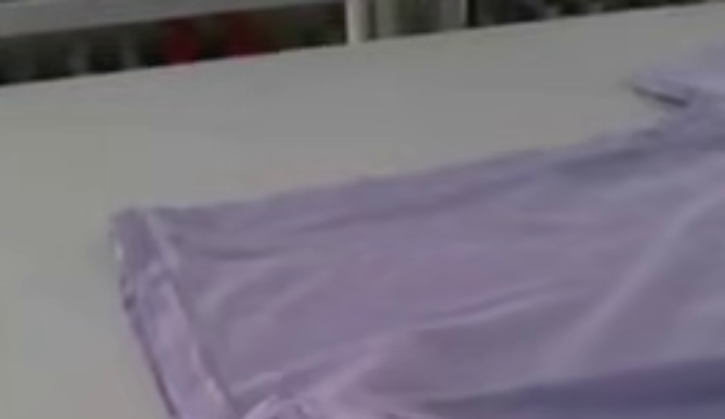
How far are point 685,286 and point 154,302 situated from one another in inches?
8.81

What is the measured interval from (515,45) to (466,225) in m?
0.287

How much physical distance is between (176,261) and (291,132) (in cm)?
16.9

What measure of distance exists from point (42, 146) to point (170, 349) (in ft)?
0.789

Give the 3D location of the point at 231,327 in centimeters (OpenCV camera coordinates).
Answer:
(-5.3, 4.8, 36.3)

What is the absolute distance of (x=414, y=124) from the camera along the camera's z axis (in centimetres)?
56.1

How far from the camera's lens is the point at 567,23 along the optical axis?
2.382ft

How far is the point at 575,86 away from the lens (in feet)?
2.001

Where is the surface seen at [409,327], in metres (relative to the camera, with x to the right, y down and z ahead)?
(0.018, 0.046, 0.352)

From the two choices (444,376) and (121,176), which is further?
(121,176)

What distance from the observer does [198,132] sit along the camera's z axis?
1.822 ft

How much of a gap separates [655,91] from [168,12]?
27.97 inches

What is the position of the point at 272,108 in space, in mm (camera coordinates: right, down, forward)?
(-57, -63, 587)

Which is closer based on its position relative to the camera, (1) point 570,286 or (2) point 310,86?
(1) point 570,286

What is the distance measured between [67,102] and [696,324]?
0.428 meters

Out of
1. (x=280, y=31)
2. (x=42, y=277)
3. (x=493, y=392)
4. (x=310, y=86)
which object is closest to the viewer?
(x=493, y=392)

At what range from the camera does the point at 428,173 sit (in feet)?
1.556

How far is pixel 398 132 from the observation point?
55.0 cm

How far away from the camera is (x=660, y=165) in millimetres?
488

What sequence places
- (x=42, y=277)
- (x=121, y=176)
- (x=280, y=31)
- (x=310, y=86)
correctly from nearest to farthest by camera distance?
(x=42, y=277), (x=121, y=176), (x=310, y=86), (x=280, y=31)

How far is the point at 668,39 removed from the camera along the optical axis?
0.689 m

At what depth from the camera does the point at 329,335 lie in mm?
356
